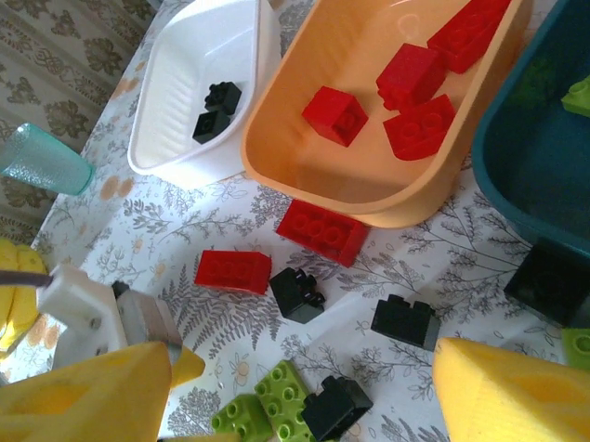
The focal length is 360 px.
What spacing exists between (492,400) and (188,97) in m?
0.479

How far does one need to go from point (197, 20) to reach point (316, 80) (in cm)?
23.1

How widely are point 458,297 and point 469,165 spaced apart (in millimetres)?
93

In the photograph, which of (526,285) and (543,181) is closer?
(526,285)

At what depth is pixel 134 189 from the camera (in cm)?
46.9

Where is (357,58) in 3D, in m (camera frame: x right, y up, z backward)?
(0.059, 0.155, -0.342)

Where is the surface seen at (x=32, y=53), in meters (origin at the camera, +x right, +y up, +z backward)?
(-0.434, 0.277, -0.594)

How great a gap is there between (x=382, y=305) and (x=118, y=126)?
518mm

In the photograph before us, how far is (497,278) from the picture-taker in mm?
218

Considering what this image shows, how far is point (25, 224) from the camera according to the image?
62.0 centimetres

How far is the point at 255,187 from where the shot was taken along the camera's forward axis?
35.5 centimetres

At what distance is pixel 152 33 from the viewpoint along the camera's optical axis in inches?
25.15

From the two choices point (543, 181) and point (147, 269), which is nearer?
point (543, 181)

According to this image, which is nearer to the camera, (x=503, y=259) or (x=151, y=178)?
(x=503, y=259)

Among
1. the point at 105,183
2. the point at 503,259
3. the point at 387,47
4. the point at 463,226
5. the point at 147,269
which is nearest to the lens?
the point at 503,259

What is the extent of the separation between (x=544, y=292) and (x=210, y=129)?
325 mm

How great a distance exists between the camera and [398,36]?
12.98 inches

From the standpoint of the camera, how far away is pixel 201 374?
11.23 inches

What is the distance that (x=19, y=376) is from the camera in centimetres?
43.8

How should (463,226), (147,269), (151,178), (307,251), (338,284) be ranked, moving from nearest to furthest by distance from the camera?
(463,226) < (338,284) < (307,251) < (147,269) < (151,178)

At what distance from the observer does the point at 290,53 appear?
298 millimetres

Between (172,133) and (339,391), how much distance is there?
34.7 cm

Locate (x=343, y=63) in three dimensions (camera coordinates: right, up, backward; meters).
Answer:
(0.045, 0.148, -0.340)
